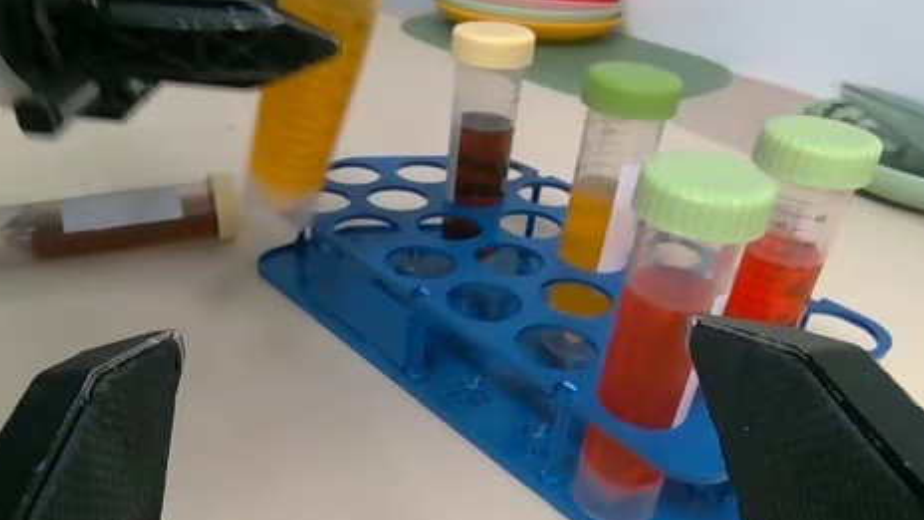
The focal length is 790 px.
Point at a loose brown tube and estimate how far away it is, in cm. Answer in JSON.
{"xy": [126, 218], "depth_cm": 37.6}
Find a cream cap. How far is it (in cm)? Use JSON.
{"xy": [494, 46], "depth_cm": 31.2}
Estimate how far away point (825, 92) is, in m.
0.679
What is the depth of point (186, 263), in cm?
38.5
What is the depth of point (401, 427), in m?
0.291
